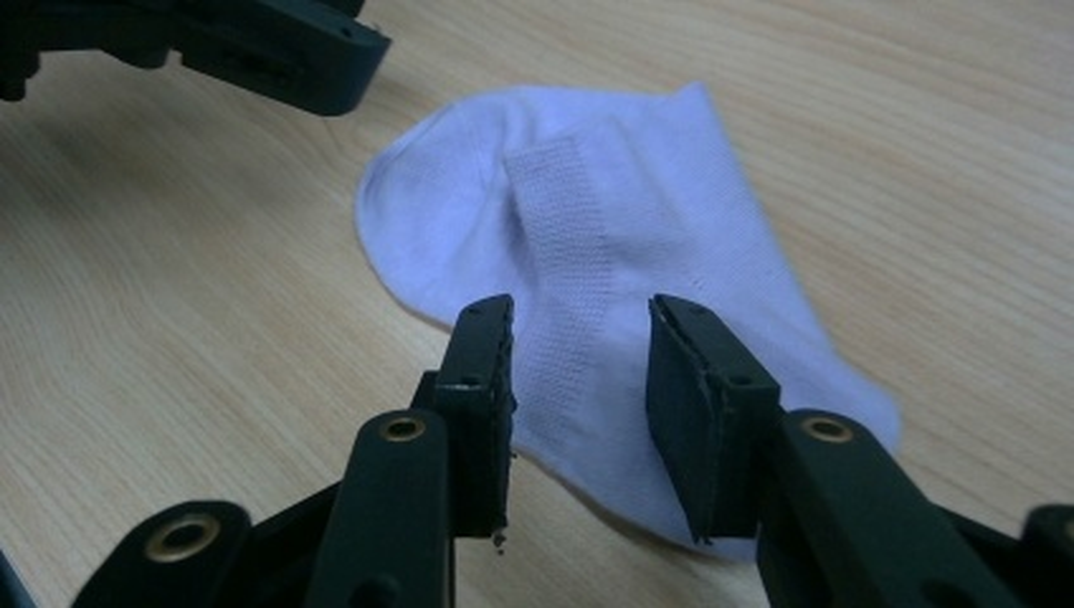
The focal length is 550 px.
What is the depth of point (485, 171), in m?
0.15
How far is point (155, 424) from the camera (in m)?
0.13
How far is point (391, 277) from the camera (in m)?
0.14
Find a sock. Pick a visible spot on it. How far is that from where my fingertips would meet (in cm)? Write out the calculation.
Where the fingertips would meet: pixel (579, 346), depth ≈ 11.2 cm
Sock: pixel (606, 188), depth ≈ 12.2 cm
Forward = object depth - fingertip depth = 12.2 - 11.2 = 1.0 cm
Right of the fingertips ≈ 0.7 cm
Down from the fingertips ≈ -3.4 cm
Straight-line distance = √(forward² + right² + down²) = √(1.0² + 0.7² + (-3.4)²) = 3.6 cm
